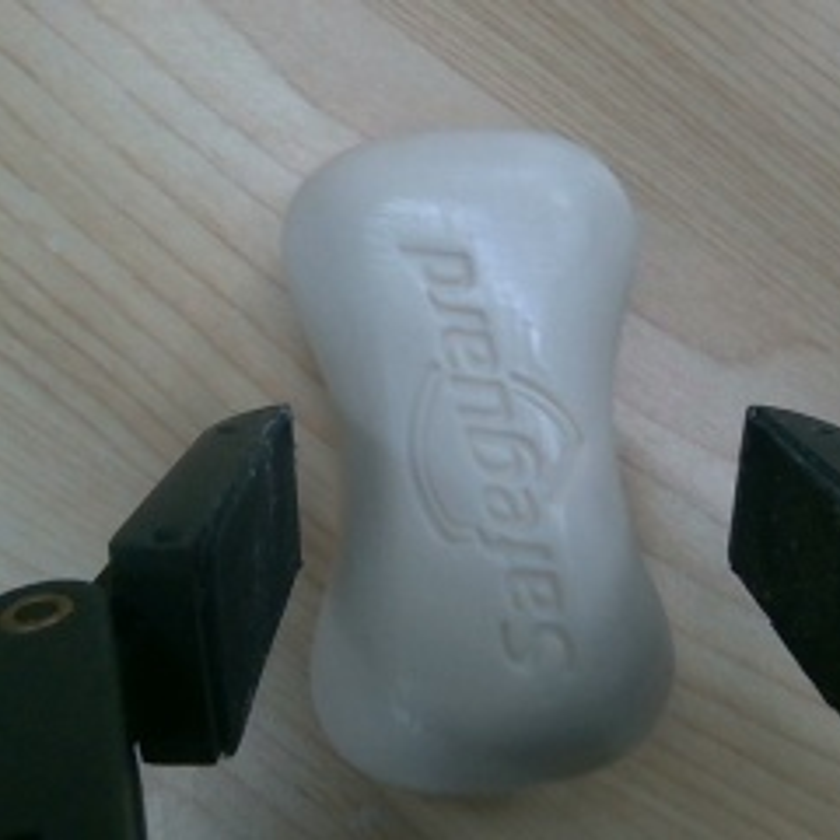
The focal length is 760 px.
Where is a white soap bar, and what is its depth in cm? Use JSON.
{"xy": [498, 656], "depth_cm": 8.0}
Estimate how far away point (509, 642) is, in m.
0.080
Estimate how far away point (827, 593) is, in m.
0.078
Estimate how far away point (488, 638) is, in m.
0.080
